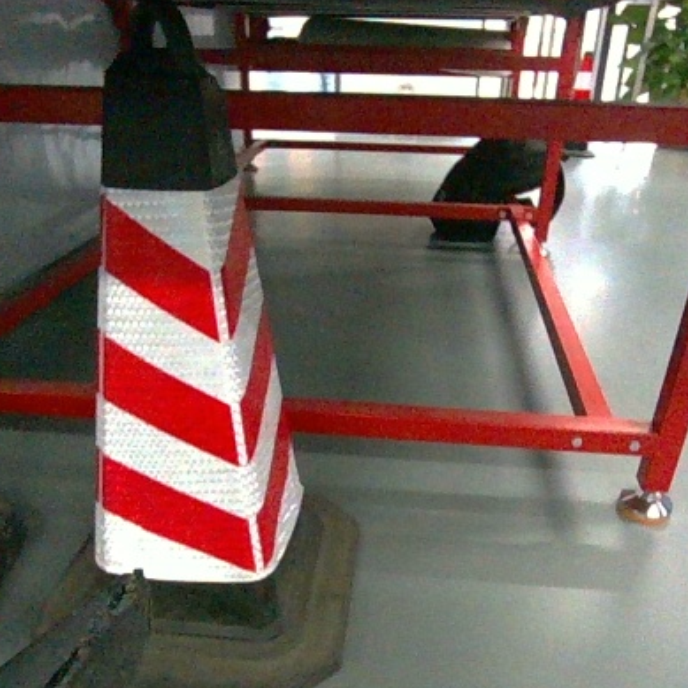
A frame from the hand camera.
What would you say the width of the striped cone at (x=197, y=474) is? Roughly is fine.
20 cm
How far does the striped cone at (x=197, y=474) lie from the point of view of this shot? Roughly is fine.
73 cm
